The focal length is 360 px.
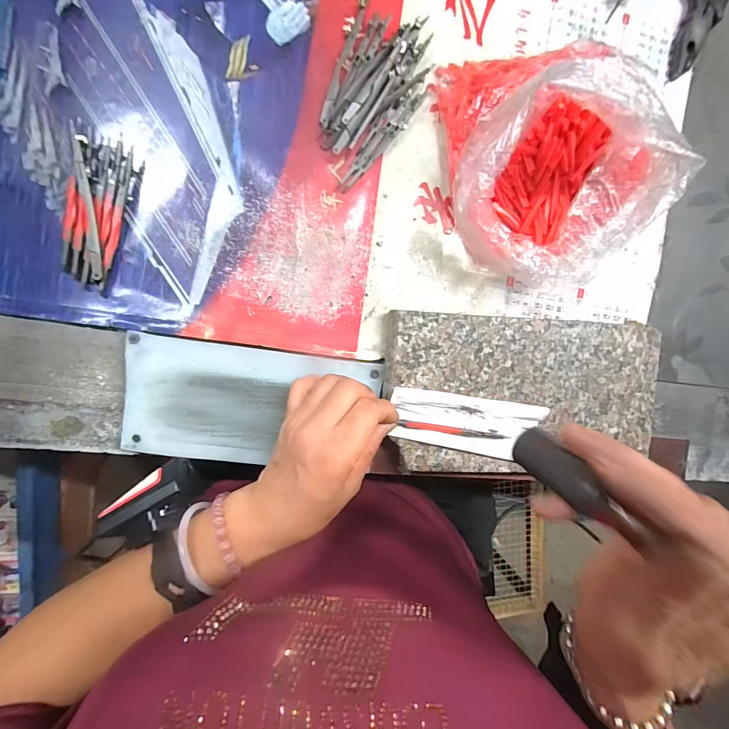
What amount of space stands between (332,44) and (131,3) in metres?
0.146

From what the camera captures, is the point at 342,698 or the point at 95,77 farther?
the point at 95,77

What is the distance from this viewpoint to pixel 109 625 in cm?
22.7

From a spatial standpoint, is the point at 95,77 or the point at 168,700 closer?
the point at 168,700

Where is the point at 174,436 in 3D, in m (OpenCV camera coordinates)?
(-0.149, 0.056, 0.280)

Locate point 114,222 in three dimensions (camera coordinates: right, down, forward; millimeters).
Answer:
(-185, -105, 265)

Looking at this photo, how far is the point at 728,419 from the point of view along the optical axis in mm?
364

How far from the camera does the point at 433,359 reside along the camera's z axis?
29.1 centimetres

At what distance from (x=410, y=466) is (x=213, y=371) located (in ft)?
0.577

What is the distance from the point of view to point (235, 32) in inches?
10.72

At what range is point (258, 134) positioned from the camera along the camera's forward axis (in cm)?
28.0

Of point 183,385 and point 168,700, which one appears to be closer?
point 168,700

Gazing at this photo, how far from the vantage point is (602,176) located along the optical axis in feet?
0.881

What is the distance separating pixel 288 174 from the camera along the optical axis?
11.25 inches

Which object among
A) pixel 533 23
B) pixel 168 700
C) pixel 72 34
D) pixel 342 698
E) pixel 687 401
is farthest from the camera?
pixel 687 401

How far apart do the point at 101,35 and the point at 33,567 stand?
504 mm

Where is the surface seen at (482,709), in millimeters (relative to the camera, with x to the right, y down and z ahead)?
(60, 174, 181)

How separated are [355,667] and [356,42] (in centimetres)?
42.2

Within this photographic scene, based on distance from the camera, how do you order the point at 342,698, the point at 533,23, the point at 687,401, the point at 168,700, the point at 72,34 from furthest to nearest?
the point at 687,401
the point at 533,23
the point at 72,34
the point at 342,698
the point at 168,700

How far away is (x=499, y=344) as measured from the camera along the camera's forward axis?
0.977 ft

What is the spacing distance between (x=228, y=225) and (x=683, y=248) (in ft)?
1.362

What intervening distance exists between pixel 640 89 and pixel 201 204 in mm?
309

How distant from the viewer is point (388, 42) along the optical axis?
0.913 feet
